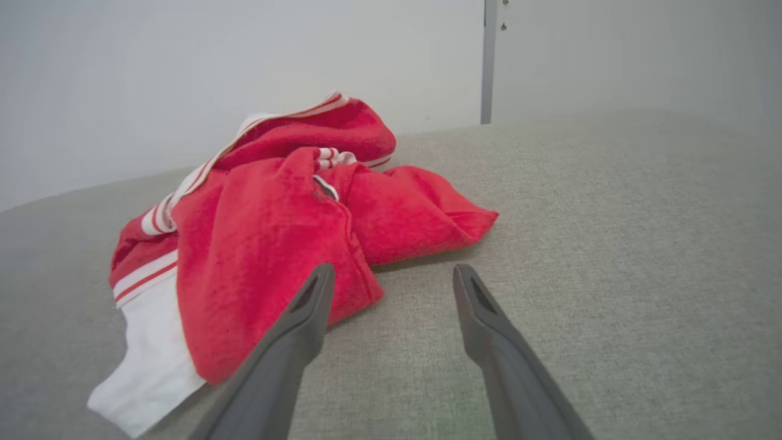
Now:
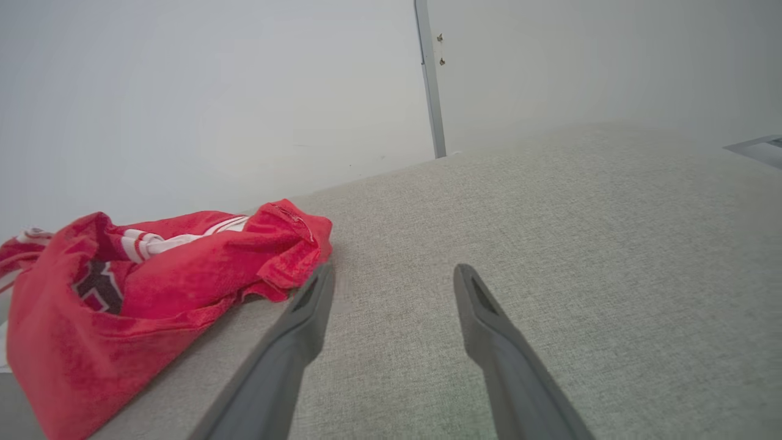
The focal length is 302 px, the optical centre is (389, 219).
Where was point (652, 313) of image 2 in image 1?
[696, 278]
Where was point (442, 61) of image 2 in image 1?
[504, 26]
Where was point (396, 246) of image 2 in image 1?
hidden
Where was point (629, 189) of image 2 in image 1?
[685, 172]
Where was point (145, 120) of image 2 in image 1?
[203, 50]
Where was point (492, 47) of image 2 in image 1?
[558, 17]
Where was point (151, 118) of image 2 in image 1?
[208, 49]
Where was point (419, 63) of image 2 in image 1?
[480, 24]
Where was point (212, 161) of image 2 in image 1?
[261, 100]
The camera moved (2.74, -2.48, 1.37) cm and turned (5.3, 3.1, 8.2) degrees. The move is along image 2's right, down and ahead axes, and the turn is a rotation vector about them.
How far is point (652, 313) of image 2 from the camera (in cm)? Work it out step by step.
Match in image 1: (696, 278)
Lens distortion: too large to triangulate
Depth ≈ 15.1 cm
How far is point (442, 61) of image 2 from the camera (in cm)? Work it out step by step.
Match in image 1: (504, 26)
Lens distortion: small
With the camera's turn undone = (504, 26) rotated by (-5.3, -3.1, -8.2) degrees = (456, 54)
Parallax in x = 456 - 442 = 14 px
Pixels from centre = 456 - 389 = 67 px
Depth = (focal length × move right - pixels from centre × move ahead) / parallax = (302 × 2.74 - 67 × 1.37) / 14 = (827.48 - 91.79) / 14 = 735.69 / 14 = 52.5 cm
